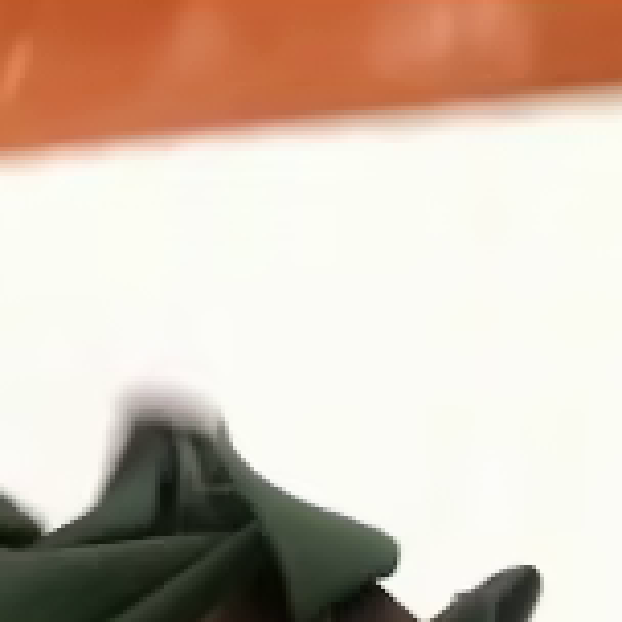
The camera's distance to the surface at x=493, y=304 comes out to 0.628 meters.
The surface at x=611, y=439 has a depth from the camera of 0.551 meters.
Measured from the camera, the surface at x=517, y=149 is 0.686 meters away.
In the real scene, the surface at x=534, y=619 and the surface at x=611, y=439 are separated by 0.115 meters, point to point.
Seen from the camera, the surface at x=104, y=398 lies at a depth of 0.725 meters.
